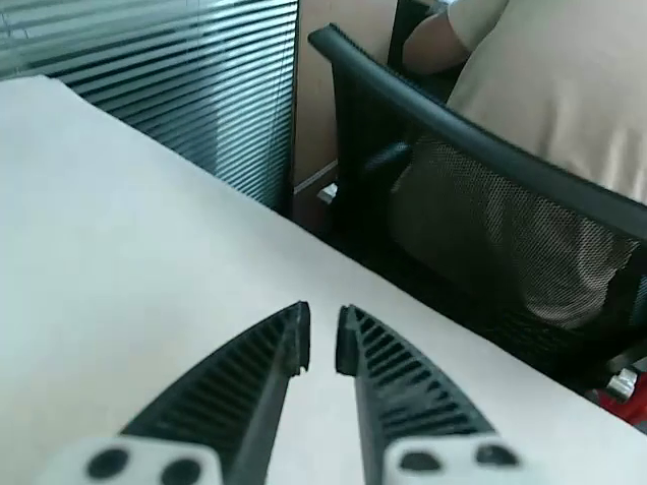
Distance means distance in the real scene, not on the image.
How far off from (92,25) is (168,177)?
270 mm

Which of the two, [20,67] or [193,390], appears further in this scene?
[20,67]

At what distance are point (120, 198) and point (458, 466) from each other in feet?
1.568

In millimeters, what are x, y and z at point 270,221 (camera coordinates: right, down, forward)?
(-58, -23, 496)

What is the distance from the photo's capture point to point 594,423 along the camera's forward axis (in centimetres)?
40.0

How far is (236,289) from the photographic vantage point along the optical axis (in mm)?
440

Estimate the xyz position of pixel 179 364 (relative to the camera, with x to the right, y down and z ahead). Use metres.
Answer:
(-0.118, 0.100, 0.380)

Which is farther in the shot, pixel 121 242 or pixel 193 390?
pixel 121 242

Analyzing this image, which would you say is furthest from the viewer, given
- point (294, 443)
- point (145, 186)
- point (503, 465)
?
point (145, 186)

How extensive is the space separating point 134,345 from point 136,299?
1.81 inches

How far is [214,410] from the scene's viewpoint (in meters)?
0.089

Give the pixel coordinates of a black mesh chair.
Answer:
[477,172]

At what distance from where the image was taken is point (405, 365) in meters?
0.106

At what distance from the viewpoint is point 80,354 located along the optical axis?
37.3 centimetres

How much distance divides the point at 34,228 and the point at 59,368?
0.492 ft

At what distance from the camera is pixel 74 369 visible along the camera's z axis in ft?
1.192

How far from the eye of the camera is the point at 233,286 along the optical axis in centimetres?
44.1

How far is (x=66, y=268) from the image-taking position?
16.52 inches
